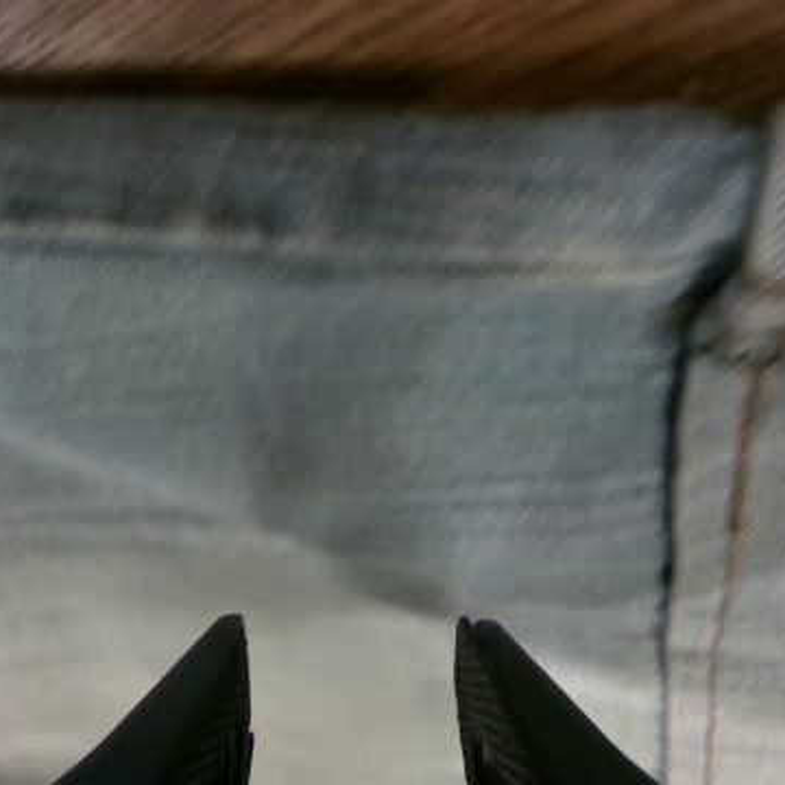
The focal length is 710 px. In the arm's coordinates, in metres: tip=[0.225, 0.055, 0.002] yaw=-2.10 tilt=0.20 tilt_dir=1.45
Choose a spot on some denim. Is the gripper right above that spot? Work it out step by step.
Denim: pixel (149, 367)
Going straight down, the gripper lands at: (387, 566)
Offset right in the image ≈ -0.034 m
Offset up in the image ≈ 0.031 m
Image right, in the arm's axes = (cos(yaw), sin(yaw)) = (cos(-2.10), sin(-2.10)) = (-0.505, -0.863)
Image up, in the arm's axes = (-sin(yaw), cos(yaw)) = (0.863, -0.505)
Move = offset right × image right + offset up × image up = -0.034 × (-0.505, -0.863) + 0.031 × (0.863, -0.505) = (0.044, 0.014) m
Target = tip + move = (0.225, 0.055) + (0.044, 0.014) = (0.269, 0.069) m
Distance to move = √(0.044² + 0.014²) = 0.046 m
Lined up (within 0.02 m)? 0.046 ≥ 0.02, so no
